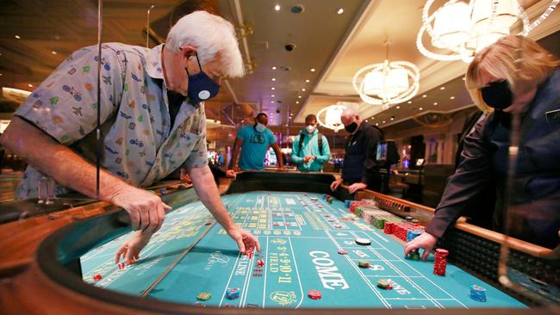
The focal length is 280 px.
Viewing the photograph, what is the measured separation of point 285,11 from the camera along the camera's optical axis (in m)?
4.51

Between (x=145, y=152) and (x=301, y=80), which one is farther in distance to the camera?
(x=301, y=80)

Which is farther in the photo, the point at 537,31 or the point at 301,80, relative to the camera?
the point at 301,80

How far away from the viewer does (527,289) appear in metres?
0.76

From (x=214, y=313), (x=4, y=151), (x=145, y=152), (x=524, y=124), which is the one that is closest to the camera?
(x=214, y=313)

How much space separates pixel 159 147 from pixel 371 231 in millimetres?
1222

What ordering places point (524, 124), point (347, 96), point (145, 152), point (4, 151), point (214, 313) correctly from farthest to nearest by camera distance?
point (347, 96), point (145, 152), point (524, 124), point (4, 151), point (214, 313)

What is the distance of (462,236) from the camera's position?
3.98 ft

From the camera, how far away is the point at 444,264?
1.06 m

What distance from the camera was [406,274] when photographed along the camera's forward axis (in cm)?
103

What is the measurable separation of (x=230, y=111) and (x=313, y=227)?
10.0 metres

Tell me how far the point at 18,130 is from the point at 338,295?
1.02 metres

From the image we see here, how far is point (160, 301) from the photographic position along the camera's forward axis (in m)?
0.30

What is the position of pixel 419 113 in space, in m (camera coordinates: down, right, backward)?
(-1.83, 5.75, -11.55)

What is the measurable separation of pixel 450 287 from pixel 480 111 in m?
1.29

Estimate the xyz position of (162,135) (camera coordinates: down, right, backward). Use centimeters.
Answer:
(-10, -51, -121)

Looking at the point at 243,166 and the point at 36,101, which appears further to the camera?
the point at 243,166

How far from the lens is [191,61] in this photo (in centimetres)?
114

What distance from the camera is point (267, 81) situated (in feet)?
27.1

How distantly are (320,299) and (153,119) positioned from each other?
3.05ft

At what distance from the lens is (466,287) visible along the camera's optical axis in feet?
3.14

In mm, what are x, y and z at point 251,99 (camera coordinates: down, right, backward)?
(-2174, -1079, -10461)

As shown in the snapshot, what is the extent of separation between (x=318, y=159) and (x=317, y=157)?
0.28ft
